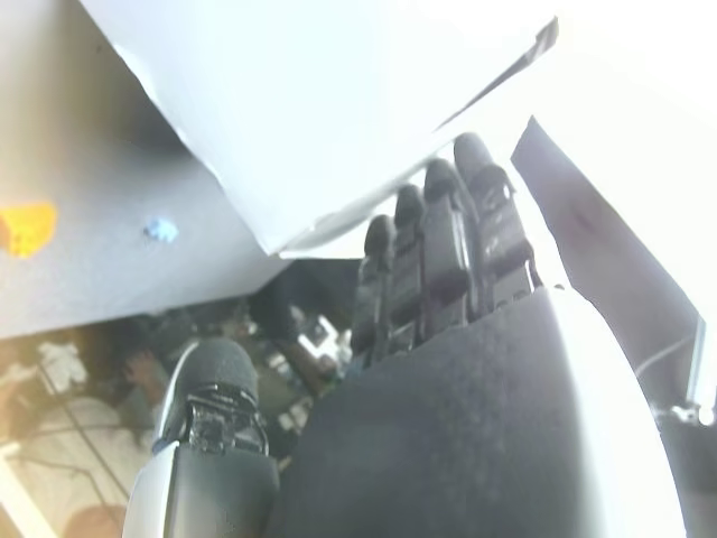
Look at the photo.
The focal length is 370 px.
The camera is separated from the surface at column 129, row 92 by 23.4 cm.
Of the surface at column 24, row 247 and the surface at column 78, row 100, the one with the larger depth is the surface at column 24, row 247.
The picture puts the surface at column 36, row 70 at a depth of 18.7 cm.
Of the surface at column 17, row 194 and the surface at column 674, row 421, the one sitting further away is the surface at column 674, row 421.
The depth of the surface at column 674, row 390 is 45.5 cm.
